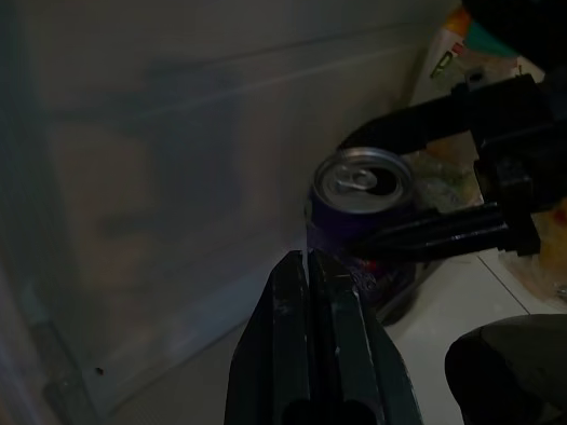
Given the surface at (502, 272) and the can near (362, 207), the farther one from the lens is the surface at (502, 272).
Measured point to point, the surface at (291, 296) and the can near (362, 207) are 11.4cm apart.
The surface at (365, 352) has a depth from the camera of 7.2cm.
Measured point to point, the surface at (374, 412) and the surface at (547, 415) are 34.4cm apart.
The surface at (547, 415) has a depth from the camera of 32.6cm.
